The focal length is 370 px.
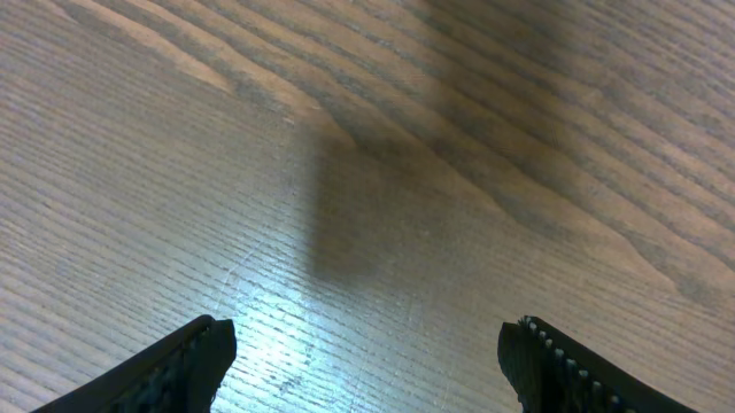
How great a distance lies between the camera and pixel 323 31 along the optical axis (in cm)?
16.3

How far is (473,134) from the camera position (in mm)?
165

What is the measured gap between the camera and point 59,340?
16.2cm

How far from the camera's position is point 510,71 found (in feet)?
0.543

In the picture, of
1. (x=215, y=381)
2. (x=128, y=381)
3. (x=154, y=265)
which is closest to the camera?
(x=128, y=381)

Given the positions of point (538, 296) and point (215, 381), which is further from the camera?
point (538, 296)

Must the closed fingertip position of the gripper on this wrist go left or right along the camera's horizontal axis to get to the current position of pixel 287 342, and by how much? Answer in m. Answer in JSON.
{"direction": "left", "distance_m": 0.036}

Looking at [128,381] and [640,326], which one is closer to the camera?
[128,381]

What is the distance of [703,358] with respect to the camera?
0.169m

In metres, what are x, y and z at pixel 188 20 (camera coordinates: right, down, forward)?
(-0.079, -0.082, 0.162)

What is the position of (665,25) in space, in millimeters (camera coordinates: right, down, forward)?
(134, -82, 167)

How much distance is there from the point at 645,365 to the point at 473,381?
3.14 inches

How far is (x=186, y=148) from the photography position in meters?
0.162

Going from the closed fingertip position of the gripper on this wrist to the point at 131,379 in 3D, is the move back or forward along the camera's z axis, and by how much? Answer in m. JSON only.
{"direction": "back", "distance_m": 0.032}

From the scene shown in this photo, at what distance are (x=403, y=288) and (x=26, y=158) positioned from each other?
0.571 ft

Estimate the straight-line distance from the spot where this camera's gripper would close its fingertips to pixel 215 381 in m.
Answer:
0.041

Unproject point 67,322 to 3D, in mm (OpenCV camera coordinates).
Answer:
(-133, 51, 162)

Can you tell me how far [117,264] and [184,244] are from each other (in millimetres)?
31

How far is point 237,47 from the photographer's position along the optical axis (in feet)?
0.533

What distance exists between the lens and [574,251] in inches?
6.58

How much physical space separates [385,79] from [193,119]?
8.6 centimetres

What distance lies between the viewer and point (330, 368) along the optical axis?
165mm

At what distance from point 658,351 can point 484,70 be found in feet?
0.495

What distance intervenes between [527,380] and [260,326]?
0.114 metres

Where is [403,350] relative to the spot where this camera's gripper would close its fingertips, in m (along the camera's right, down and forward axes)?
(0.016, 0.030, 0.071)

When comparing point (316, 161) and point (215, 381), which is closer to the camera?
point (215, 381)

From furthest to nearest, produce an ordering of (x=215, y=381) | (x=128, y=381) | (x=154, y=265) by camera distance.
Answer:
(x=154, y=265) → (x=215, y=381) → (x=128, y=381)
